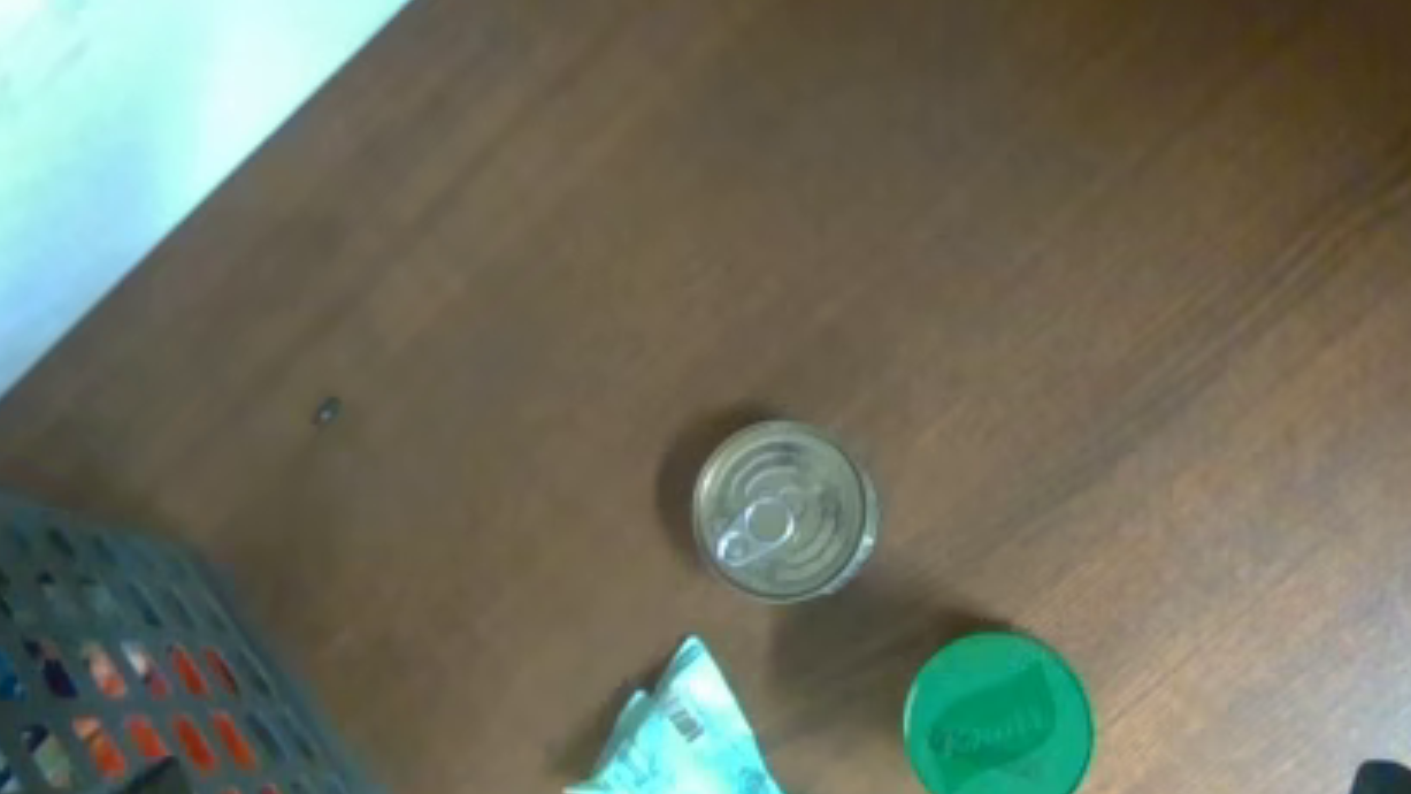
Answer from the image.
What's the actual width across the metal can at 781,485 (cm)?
7.7 centimetres.
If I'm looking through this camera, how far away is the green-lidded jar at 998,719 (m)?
0.388 metres.
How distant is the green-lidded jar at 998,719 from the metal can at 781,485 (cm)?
13.6 centimetres.
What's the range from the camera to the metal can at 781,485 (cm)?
47.3 centimetres.
